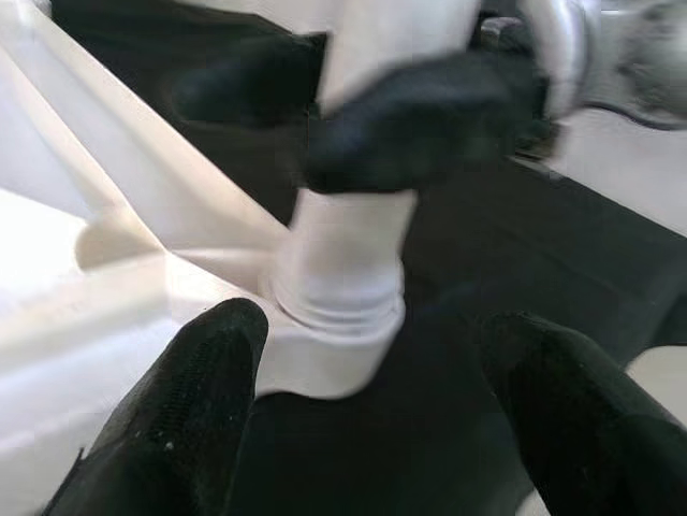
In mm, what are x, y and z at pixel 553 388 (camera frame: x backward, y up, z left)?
(-76, -22, -35)

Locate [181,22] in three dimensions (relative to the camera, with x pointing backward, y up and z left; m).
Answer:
(-0.840, 0.455, 0.322)

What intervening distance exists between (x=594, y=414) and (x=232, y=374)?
6.0cm

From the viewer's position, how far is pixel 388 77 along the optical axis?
0.094 m

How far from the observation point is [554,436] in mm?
74

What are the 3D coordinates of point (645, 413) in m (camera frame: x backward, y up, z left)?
(-0.063, -0.022, -0.043)

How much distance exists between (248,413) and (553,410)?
60 millimetres

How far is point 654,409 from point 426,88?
7.2 cm

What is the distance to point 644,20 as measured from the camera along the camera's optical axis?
0.133 metres

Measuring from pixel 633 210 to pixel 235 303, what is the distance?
54.4cm

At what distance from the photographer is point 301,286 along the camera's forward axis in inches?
7.49

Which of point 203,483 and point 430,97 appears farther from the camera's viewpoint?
point 430,97

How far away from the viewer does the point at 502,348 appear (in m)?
0.093

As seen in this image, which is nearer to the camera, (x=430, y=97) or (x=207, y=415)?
(x=207, y=415)

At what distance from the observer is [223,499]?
0.250ft

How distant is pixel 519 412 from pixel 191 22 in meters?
0.977

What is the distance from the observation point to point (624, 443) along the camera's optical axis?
0.061 m

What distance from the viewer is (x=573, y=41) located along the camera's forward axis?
0.129 m

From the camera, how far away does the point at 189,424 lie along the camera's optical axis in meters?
0.064

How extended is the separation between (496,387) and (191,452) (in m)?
0.063
